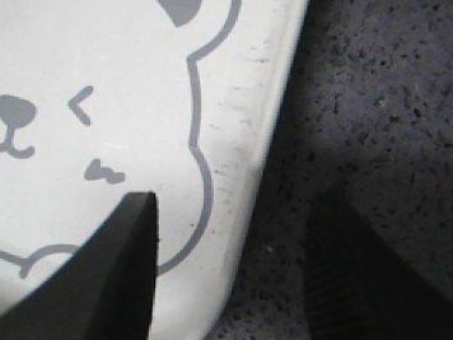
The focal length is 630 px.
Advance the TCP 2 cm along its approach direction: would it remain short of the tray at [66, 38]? yes
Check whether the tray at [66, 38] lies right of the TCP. no
